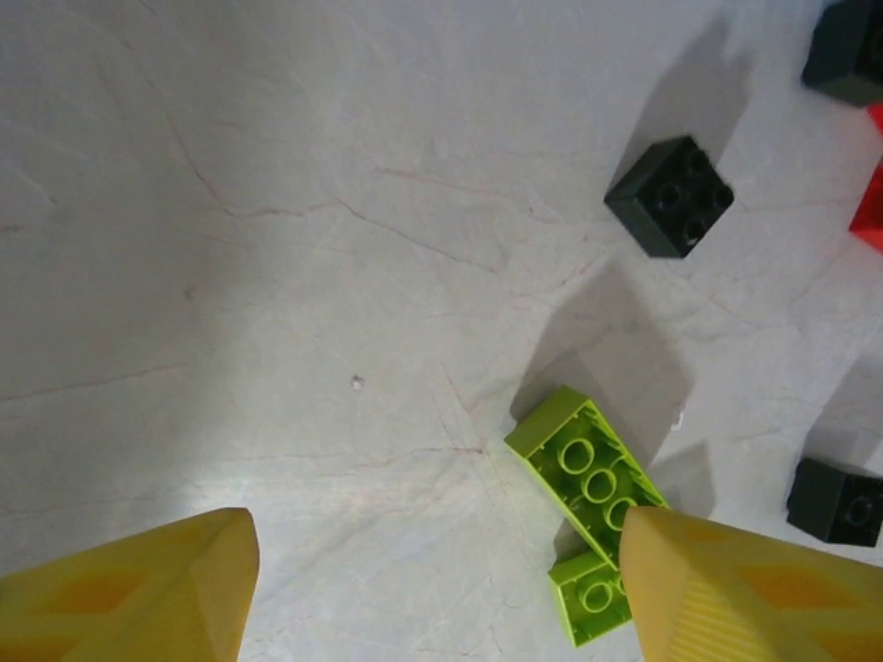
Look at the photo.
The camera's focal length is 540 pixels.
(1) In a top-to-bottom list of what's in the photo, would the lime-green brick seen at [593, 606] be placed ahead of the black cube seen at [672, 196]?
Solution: No
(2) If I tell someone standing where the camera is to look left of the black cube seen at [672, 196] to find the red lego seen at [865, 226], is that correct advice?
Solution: No
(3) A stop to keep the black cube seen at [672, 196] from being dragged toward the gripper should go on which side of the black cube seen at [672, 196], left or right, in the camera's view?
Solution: Left
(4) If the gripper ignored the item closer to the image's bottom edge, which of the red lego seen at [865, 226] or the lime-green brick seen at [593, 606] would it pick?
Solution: The red lego
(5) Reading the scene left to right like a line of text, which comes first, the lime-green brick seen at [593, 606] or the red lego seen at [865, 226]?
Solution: The lime-green brick
